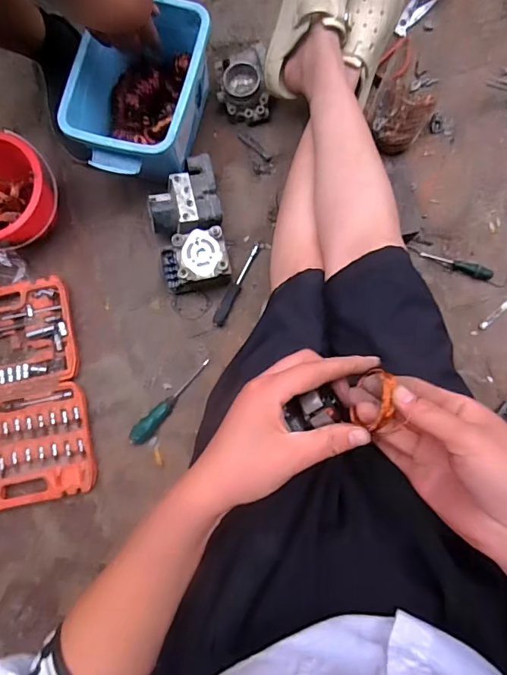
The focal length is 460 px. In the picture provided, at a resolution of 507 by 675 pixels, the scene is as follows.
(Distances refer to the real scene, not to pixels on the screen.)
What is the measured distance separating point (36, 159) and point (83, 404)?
0.411 metres

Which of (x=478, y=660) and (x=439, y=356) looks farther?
(x=439, y=356)

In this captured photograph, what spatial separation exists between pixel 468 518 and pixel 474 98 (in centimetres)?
78.5

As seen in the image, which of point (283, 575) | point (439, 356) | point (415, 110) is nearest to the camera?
point (283, 575)

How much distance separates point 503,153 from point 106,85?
683mm

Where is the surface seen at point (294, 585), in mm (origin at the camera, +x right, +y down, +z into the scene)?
(34, 210, 388)

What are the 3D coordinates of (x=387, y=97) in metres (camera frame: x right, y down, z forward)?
(0.216, -0.388, 0.739)

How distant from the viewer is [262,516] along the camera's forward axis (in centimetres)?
43.0

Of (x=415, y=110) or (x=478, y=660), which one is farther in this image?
(x=415, y=110)

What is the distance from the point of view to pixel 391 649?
0.289 meters

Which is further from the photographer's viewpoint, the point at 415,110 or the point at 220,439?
the point at 415,110

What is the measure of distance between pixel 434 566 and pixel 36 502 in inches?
26.45

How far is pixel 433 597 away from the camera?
366 mm

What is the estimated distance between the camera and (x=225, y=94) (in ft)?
2.619

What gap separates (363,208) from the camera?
573 mm

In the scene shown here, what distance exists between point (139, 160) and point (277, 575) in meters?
0.618

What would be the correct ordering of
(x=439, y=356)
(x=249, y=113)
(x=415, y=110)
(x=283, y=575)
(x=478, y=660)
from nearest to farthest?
1. (x=478, y=660)
2. (x=283, y=575)
3. (x=439, y=356)
4. (x=415, y=110)
5. (x=249, y=113)

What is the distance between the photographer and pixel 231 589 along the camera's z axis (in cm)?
39.5

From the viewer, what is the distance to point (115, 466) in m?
0.804

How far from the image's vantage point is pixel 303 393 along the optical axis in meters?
0.319

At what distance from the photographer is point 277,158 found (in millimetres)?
827

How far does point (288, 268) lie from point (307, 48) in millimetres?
334

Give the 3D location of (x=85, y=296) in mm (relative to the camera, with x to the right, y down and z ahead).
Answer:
(-307, -74, 837)
